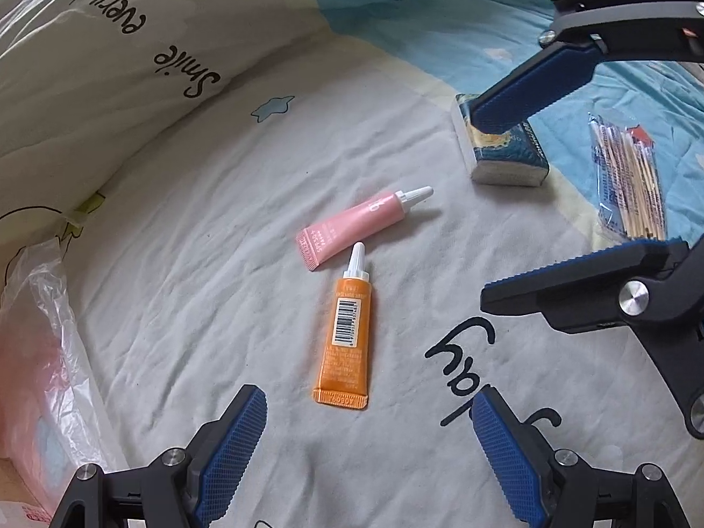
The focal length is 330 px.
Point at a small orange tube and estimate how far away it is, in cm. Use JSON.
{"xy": [341, 386], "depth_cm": 14.1}
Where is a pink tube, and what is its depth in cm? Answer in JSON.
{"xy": [332, 235], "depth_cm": 16.3}
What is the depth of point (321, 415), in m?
0.141
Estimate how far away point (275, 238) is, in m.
0.174
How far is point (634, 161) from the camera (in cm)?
15.4
